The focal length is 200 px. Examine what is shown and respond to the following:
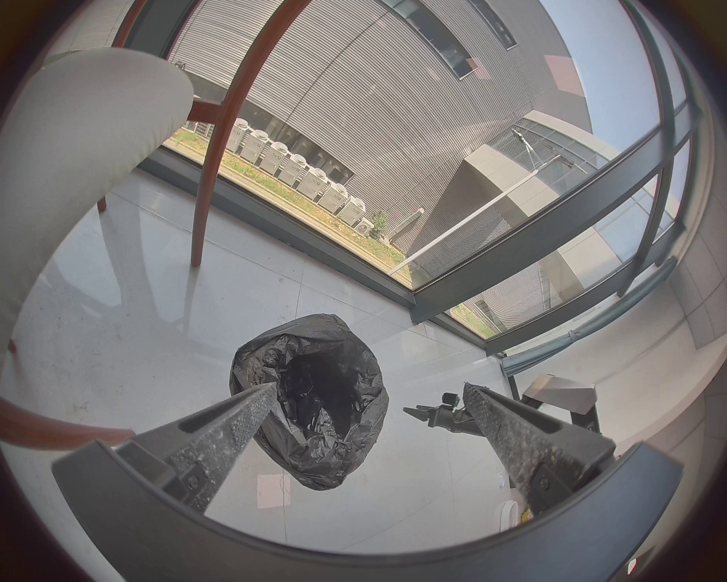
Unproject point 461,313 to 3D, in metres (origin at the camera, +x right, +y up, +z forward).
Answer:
(0.723, -0.168, 1.366)

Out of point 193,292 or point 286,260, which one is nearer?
point 193,292

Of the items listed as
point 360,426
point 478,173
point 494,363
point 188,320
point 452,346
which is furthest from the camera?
point 494,363

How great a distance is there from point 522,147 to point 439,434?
122.3cm

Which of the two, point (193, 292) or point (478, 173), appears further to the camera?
point (478, 173)

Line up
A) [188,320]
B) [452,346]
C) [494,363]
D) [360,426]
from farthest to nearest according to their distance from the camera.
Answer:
1. [494,363]
2. [452,346]
3. [188,320]
4. [360,426]

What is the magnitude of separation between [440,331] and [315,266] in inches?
37.38

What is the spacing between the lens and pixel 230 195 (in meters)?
0.510

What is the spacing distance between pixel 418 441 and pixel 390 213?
90.2 cm

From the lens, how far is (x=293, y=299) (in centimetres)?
59.0

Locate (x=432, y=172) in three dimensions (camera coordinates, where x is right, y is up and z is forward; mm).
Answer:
(228, 399, 577)

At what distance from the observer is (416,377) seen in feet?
2.748

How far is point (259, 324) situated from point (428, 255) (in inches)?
29.56

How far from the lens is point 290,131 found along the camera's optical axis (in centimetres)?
44.4

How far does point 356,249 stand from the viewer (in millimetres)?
824

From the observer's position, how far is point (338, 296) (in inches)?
29.04

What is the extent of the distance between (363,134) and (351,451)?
0.713 m

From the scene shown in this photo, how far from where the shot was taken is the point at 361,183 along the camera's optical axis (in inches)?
23.66

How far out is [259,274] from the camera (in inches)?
21.22

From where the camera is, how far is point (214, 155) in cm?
20.9

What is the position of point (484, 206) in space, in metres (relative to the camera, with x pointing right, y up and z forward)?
(0.484, 0.343, 0.679)

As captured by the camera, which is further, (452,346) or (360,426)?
(452,346)

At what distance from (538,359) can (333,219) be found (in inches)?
112.79
